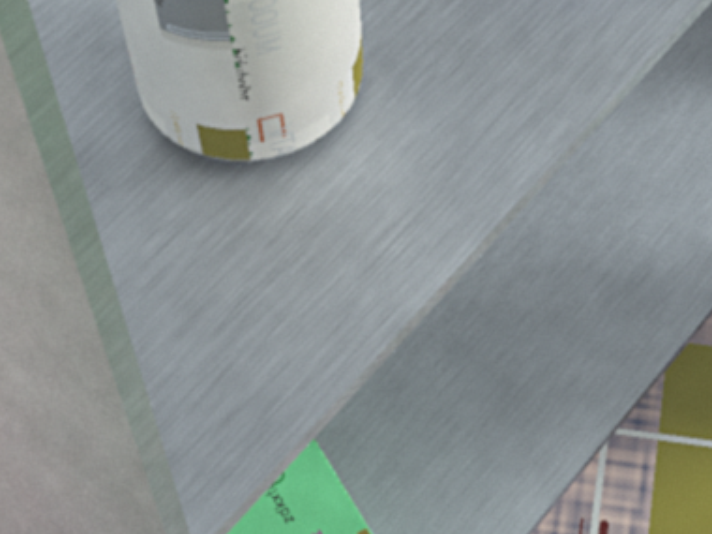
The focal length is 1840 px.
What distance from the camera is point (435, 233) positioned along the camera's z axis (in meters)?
0.568

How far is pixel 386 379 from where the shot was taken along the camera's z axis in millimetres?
863

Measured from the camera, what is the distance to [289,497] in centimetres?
74.8

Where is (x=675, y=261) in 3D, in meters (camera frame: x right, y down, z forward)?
(0.155, -0.003, 0.890)

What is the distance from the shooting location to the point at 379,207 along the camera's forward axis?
1.884 feet

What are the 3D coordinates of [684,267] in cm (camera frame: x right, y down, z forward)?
(15.9, 0.0, 88.9)

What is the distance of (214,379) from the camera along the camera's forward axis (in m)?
0.544

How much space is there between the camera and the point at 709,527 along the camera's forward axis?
82.3 centimetres

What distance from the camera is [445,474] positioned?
2.741ft

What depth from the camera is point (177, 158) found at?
0.588m

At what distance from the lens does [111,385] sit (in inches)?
16.59
